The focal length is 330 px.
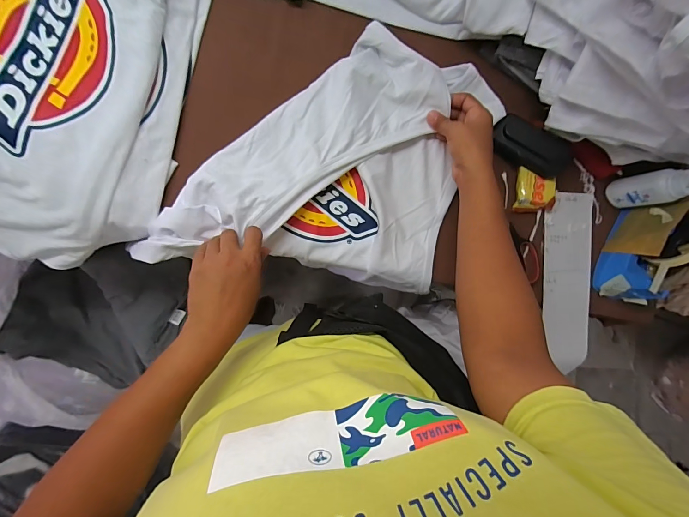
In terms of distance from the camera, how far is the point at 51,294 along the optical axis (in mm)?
698

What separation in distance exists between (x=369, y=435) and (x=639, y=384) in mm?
1904

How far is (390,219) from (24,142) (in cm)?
42.9

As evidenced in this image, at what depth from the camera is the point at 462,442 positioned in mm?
192

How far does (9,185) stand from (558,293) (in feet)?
2.407

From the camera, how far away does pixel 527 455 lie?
18.2 cm

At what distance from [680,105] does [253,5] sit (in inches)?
19.78

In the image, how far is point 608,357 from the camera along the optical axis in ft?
4.833

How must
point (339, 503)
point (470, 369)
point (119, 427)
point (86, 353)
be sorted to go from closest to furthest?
1. point (339, 503)
2. point (119, 427)
3. point (470, 369)
4. point (86, 353)

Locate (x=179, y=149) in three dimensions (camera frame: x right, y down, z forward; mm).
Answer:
(-211, -140, 419)

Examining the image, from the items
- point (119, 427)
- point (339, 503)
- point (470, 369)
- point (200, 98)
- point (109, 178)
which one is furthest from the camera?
point (200, 98)

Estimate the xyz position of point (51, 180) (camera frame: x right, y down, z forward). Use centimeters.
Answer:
(-32.9, -8.8, 36.6)

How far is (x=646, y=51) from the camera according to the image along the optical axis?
1.084 feet

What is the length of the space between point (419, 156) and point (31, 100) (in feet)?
1.515

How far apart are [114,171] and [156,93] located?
0.108 m

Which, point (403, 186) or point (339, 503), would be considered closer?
point (339, 503)

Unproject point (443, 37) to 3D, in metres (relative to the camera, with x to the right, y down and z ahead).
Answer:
(0.139, -0.313, 0.462)

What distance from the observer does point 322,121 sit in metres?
0.421

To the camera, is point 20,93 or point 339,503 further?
point 20,93

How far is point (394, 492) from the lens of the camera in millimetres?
176

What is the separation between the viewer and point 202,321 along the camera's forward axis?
316 millimetres

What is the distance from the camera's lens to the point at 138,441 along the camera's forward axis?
289 mm

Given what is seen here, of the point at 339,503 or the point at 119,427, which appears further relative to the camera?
the point at 119,427
